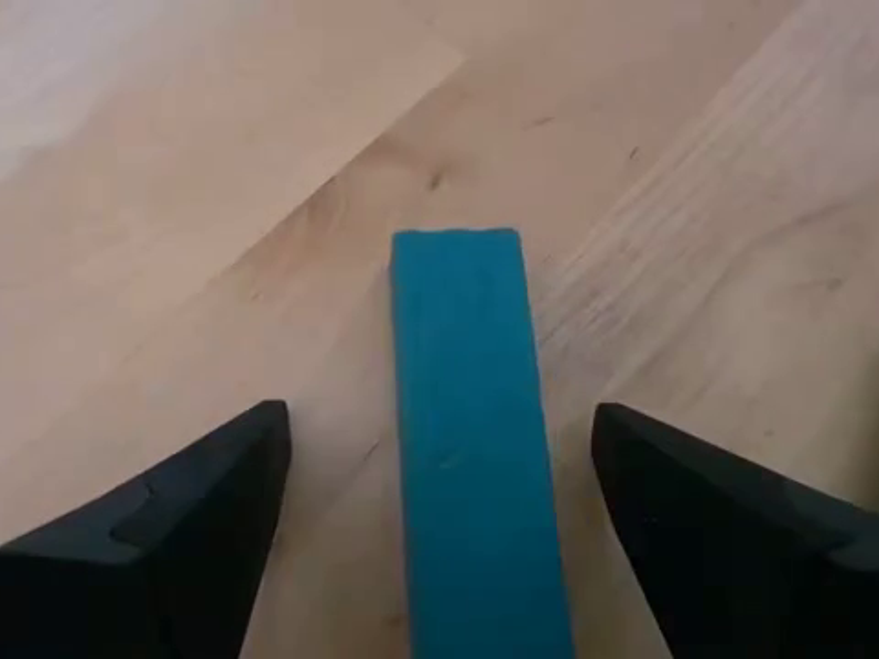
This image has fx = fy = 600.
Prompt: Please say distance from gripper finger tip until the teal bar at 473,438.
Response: 1.8 centimetres.

